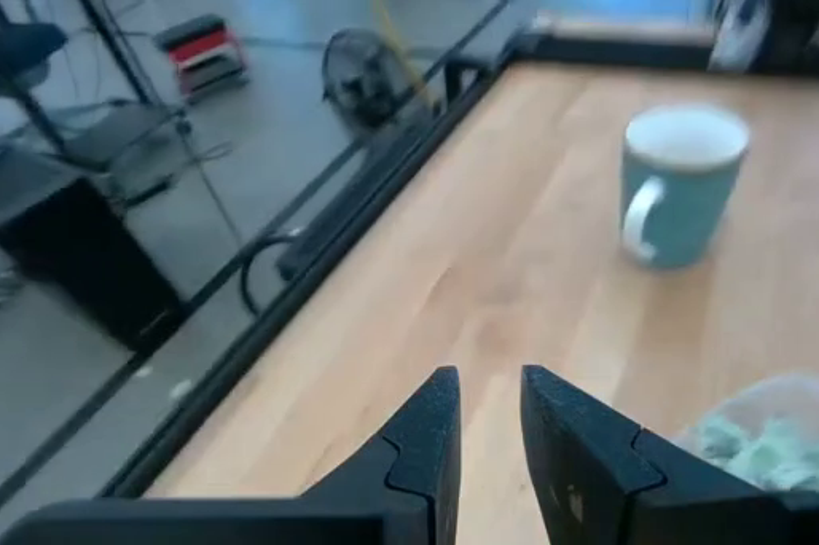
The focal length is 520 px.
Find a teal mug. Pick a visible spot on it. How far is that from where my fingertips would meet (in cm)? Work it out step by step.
Where the fingertips would meet: pixel (485, 382), depth ≈ 11.0 cm
Teal mug: pixel (685, 141), depth ≈ 39.5 cm
Forward = object depth − fingertip depth = 39.5 − 11.0 = 28.5 cm
Right of the fingertips ≈ 18.1 cm
Down from the fingertips ≈ -13.6 cm
Distance = √(forward² + right² + down²) = √(28.5² + 18.1² + (-13.6)²) = 36.4 cm
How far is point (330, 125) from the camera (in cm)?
268.0
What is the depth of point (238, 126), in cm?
286.3
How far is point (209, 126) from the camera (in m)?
2.929
